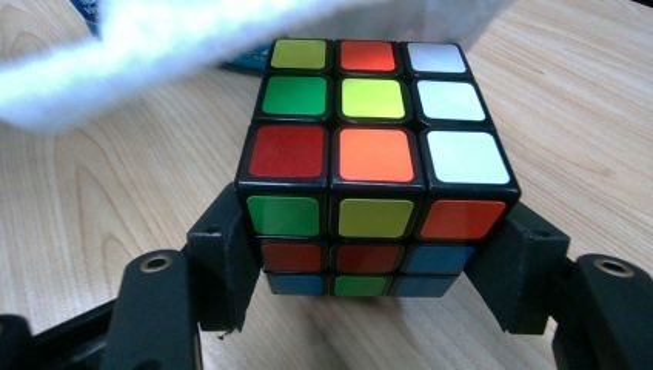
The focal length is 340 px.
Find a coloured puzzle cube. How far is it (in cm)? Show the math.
Location: (378, 188)
Endpoints: (239, 166), (510, 170)
Size in pixels = sqrt((510 - 239)^2 + (170 - 166)^2) = 271 px
Physical size: about 5.4 cm
Depth = focal length * physical size / size in pixels = 340 * 5.4 / 271 = 6.8 cm
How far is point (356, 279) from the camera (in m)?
0.09
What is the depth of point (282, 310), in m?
0.13
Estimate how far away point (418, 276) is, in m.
0.09
